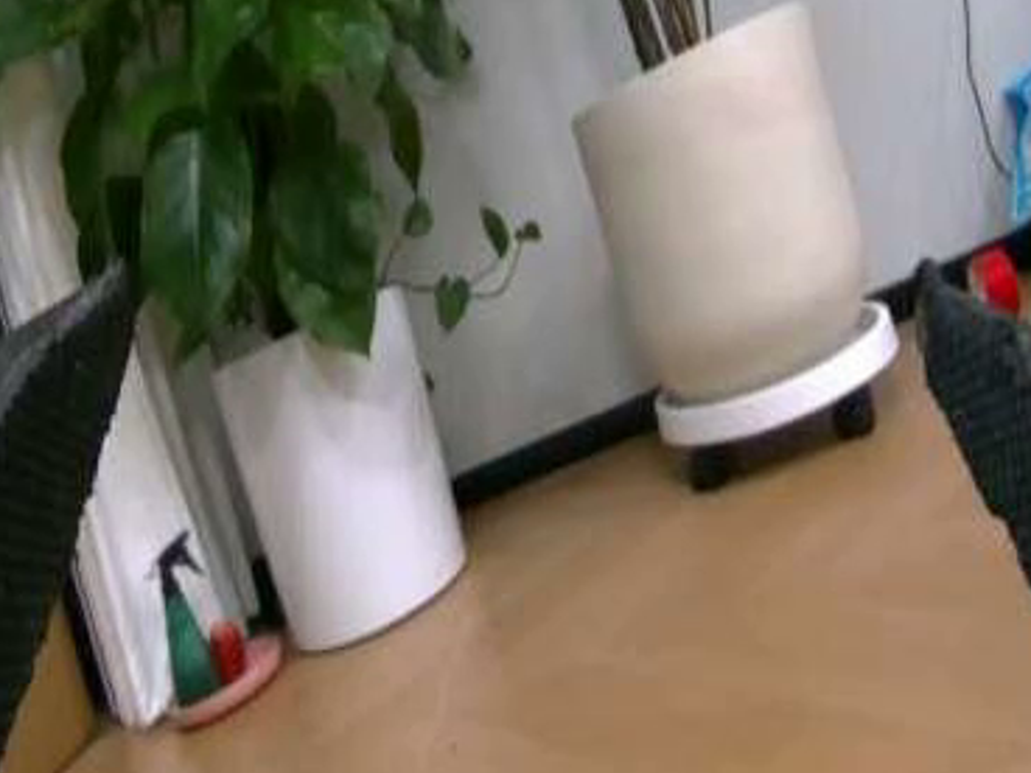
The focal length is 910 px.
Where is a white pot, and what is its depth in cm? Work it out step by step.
Location: (331, 427)
Edges: (250, 500), (439, 446)
Size in the image = √((439 - 250)² + (500 - 446)²) = 197 px
Physical size ≈ 34.9 cm
Distance from the camera = focal length × physical size / size in the image = 910 × 34.9 / 197 = 161.2 cm
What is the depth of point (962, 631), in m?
0.863
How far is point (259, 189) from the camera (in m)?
1.547
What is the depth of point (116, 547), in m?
1.667
